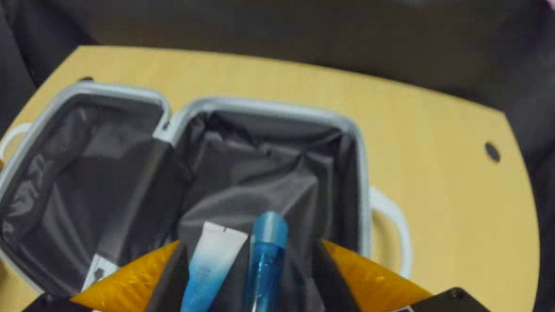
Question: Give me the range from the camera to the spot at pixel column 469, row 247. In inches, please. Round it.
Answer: 15 inches

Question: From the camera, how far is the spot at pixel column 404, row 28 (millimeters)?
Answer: 535 millimeters

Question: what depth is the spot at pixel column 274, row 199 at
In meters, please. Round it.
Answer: 0.35 meters

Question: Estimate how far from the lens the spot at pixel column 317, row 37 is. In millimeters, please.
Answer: 581 millimeters

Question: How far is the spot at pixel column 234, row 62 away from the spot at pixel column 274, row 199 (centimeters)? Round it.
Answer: 35 centimeters

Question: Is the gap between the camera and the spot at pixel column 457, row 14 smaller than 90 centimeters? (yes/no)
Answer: yes

